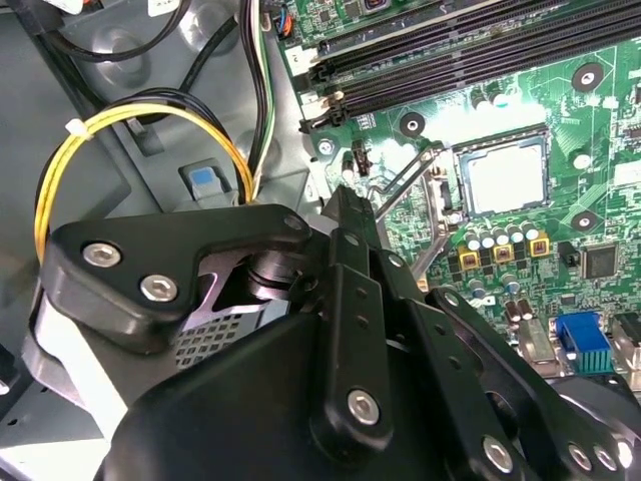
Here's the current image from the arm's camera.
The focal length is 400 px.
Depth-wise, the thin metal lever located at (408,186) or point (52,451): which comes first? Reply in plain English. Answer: The closer one is point (52,451).
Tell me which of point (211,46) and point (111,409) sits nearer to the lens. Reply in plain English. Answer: Pretty sure it's point (111,409).
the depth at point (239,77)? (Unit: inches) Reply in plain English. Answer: Around 7.8 in.
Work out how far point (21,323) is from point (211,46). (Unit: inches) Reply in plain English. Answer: Around 5.7 in, point to point.
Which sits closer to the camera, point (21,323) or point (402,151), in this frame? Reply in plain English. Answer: Point (21,323) is in front.
